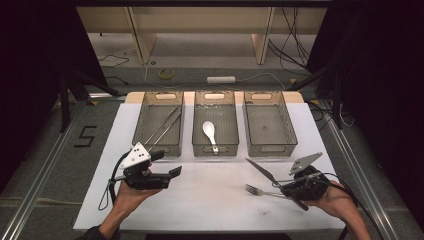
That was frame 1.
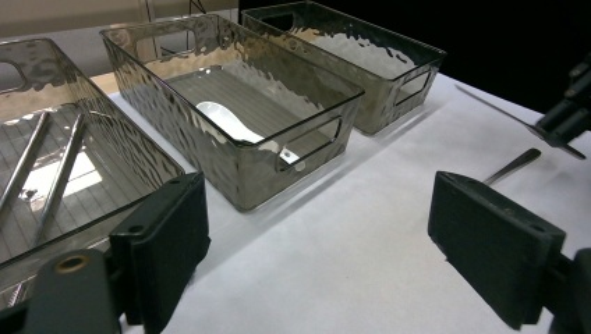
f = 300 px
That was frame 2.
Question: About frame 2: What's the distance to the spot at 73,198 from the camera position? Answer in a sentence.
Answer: I'd say 0.252 m.

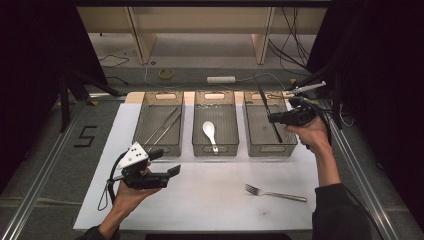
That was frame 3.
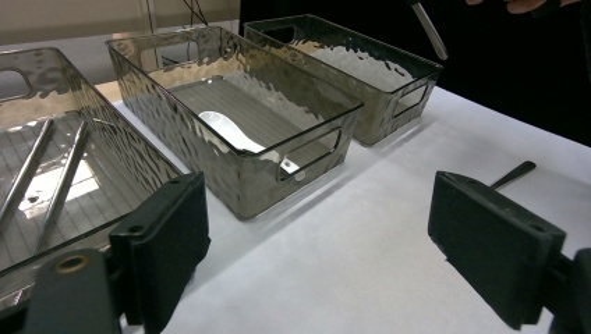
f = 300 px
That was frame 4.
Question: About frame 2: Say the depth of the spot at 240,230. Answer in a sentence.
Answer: Its depth is about 0.253 m.

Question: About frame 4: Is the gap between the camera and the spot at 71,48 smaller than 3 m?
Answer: yes

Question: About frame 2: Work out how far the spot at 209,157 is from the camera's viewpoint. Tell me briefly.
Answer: Roughly 0.260 m from the viewpoint.

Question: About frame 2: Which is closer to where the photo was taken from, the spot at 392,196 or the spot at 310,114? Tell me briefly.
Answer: Should be the spot at 392,196.

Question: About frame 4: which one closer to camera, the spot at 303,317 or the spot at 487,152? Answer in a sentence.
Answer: It looks like the spot at 303,317 is nearer.

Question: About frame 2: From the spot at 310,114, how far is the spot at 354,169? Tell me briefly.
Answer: Just about 0.091 m.

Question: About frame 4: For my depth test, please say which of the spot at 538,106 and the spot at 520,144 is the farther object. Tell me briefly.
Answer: the spot at 538,106

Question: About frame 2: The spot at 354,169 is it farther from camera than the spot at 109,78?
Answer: no

